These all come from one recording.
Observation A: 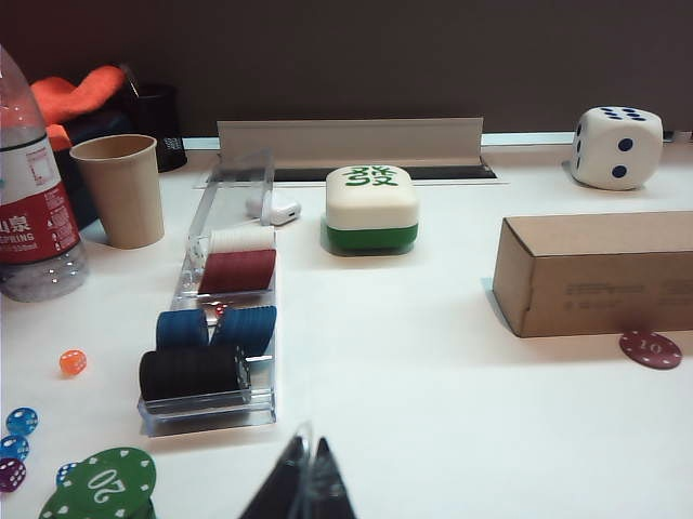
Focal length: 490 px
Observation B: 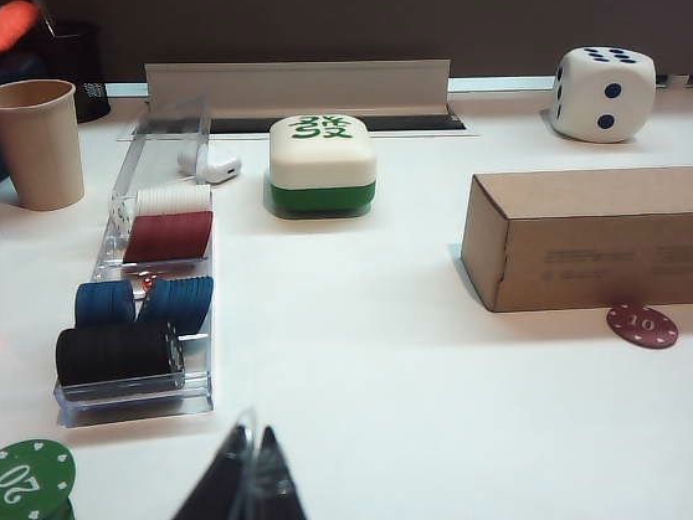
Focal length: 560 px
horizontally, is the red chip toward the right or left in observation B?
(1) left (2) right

(2)

